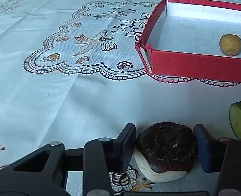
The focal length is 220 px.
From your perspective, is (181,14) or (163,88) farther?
(181,14)

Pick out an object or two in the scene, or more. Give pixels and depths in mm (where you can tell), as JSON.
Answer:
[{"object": "dark brown water chestnut", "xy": [164, 150]}, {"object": "brown longan", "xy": [230, 45], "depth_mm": 241}, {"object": "lace tablecloth", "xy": [32, 55]}]

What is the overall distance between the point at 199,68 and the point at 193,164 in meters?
0.12

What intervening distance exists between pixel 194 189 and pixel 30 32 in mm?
347

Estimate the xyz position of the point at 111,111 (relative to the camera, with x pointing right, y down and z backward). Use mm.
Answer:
(-8, 12, -199)

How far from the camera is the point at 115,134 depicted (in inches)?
7.01

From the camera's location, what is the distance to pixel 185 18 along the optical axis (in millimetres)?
354

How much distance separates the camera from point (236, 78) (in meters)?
0.21

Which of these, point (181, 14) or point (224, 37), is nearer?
point (224, 37)

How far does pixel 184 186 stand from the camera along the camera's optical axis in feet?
0.44

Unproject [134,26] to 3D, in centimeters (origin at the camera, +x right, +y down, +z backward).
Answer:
(1.9, -11.4, -34.3)

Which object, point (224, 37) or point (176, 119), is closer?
point (176, 119)

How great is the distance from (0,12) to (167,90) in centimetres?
49.2

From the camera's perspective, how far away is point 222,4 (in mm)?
330

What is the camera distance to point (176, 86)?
220 millimetres

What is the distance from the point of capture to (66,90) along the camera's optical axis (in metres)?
0.23

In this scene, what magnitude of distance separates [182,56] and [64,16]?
28.3cm
